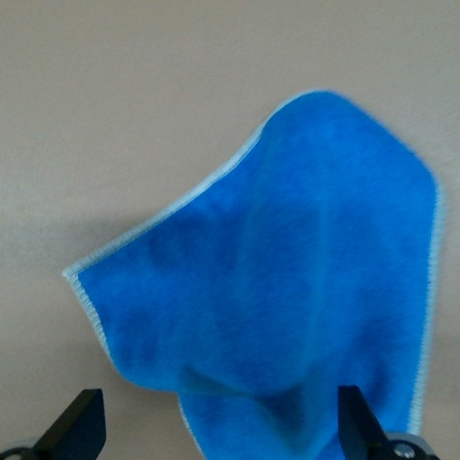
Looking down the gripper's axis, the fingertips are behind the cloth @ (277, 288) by 42 mm.
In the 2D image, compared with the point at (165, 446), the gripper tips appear higher.
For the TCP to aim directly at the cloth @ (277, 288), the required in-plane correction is 26 mm right and 35 mm up.
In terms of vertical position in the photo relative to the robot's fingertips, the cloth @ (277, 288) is further up.
